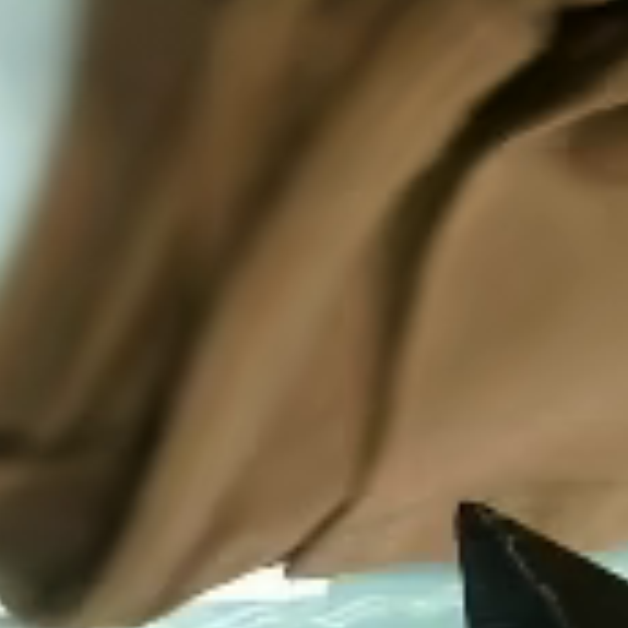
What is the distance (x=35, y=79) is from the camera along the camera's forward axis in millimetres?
205

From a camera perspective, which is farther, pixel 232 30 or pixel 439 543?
pixel 439 543

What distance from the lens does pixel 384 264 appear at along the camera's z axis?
27.7cm

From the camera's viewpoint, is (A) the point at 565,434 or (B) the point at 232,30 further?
(A) the point at 565,434

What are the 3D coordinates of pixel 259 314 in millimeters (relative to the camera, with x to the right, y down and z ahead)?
(-10, 0, 248)

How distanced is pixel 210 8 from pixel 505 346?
0.118m

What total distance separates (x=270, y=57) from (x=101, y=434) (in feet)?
0.253

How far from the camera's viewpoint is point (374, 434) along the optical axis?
29.2 cm

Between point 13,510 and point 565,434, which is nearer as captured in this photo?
point 13,510

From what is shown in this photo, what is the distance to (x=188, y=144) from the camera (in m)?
0.229

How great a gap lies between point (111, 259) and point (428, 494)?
0.119 meters

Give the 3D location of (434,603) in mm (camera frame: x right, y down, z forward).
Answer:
(31, 76, 345)

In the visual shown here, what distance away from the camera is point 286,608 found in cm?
30.9

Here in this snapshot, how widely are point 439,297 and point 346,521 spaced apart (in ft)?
0.191

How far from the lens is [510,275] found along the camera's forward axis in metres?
0.297

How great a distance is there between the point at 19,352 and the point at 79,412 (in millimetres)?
21

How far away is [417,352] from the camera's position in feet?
0.944

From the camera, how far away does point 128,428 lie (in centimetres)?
24.9

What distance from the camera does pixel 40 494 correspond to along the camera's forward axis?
24.6cm

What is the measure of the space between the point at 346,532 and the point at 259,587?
0.024 meters

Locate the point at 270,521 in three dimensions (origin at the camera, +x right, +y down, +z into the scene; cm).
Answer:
(-1.0, 4.6, 28.8)
